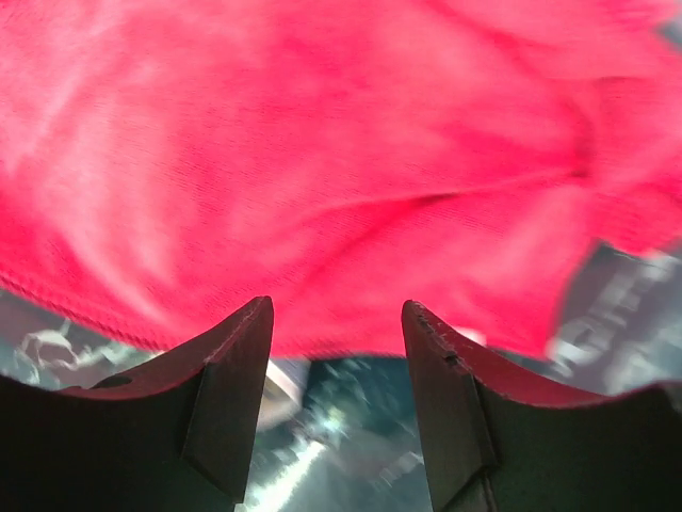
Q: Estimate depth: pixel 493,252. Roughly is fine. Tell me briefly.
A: Maybe 19 cm.
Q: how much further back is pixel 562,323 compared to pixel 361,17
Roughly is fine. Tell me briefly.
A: By about 6 cm.
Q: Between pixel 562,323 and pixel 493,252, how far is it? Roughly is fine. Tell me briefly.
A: 8 cm or so.
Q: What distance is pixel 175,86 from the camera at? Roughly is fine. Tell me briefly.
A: I'd say 17 cm.
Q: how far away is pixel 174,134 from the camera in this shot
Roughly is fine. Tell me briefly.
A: Looks like 18 cm.
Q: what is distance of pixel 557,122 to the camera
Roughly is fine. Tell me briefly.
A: I'd say 17 cm.
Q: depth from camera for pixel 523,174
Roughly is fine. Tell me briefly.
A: It's 19 cm away.
